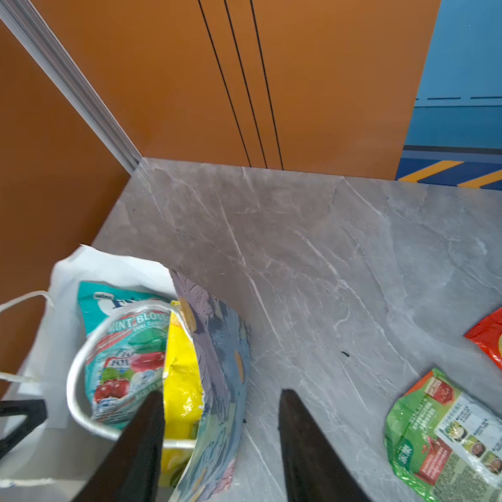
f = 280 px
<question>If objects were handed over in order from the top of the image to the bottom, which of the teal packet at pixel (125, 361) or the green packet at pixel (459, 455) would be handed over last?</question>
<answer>The green packet</answer>
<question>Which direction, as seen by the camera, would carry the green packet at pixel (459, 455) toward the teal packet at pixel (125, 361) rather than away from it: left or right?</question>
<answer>Left</answer>
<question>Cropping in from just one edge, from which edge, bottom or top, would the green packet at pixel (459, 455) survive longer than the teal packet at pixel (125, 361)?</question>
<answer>Top</answer>
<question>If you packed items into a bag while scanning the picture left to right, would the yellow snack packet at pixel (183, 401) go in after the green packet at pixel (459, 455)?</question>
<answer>No</answer>
